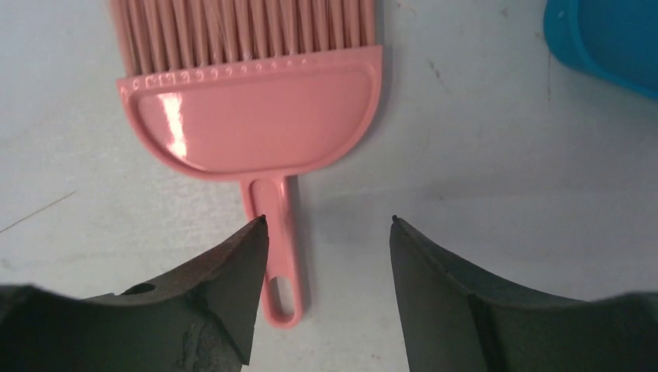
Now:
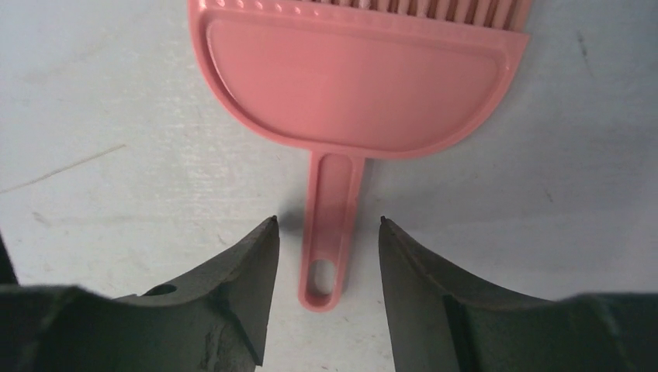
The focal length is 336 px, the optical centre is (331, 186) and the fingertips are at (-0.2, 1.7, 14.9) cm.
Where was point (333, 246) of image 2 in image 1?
[283, 264]
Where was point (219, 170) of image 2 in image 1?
[156, 205]
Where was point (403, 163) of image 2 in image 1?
[319, 178]
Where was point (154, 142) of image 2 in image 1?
[99, 186]
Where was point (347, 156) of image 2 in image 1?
[269, 178]
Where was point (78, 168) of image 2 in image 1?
[38, 215]
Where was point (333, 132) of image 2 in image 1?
[252, 161]
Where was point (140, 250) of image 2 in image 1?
[95, 285]
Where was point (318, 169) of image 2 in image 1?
[250, 195]
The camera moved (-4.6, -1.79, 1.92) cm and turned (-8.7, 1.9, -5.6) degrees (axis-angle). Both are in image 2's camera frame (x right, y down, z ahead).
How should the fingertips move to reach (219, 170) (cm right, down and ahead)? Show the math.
Same point in image 1: (156, 205)
Lens distortion: small
With the camera's turn undone = (156, 205) rotated by (8.7, -1.9, 5.6) degrees = (142, 136)
Parallax in x = 142 - 219 = -77 px
Pixels from centre = 142 - 331 = -189 px
Depth = (focal length * move right - pixels from centre * move ahead) / parallax = (336 * (-4.6) - (-189) * 1.92) / (-77) = (-1545.6 - (-362.88)) / (-77) = -1182.72 / (-77) = 15.4 cm
Right of the camera = (x - centre x) * depth / focal length = (219 - 331) * 15.4 / 336 = -5.1 cm
Down from the camera = (y - centre y) * depth / focal length = (170 - 186) * 15.4 / 336 = -0.7 cm
From the fingertips = (right, down, depth) - fingertips = (-5.1, -0.7, 15.4) - (-0.2, 1.7, 14.9) = (-4.9, -2.4, 0.5) cm
Would closing now pinch that exact spot? no
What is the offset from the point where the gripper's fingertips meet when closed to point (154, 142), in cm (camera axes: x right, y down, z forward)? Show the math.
Same point in image 1: (99, 186)
Lens distortion: small
With the camera's turn undone = (99, 186) rotated by (8.7, -1.9, 5.6) degrees = (82, 110)
Parallax in x = 82 - 154 = -72 px
Pixels from centre = 82 - 331 = -249 px
Depth = (focal length * move right - pixels from centre * move ahead) / parallax = (336 * (-4.6) - (-249) * 1.92) / (-72) = (-1545.6 - (-478.08)) / (-72) = -1067.52 / (-72) = 14.8 cm
Right of the camera: about -7.9 cm
Down from the camera: about -2.0 cm
From the fingertips = (right, down, depth) - fingertips = (-7.9, -2.0, 14.8) - (-0.2, 1.7, 14.9) = (-7.7, -3.7, -0.1) cm
Would closing now pinch that exact spot? no
